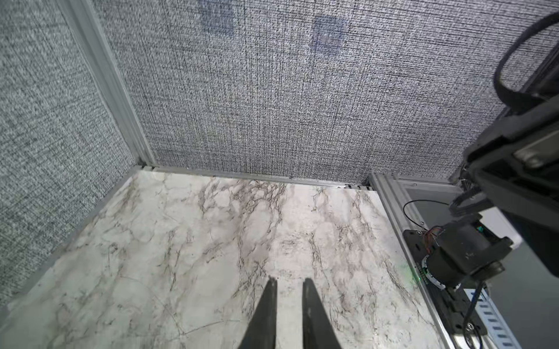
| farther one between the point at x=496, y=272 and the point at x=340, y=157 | the point at x=340, y=157 |
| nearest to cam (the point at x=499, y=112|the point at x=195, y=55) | the point at x=195, y=55 |
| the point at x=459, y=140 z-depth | 56.9 cm |
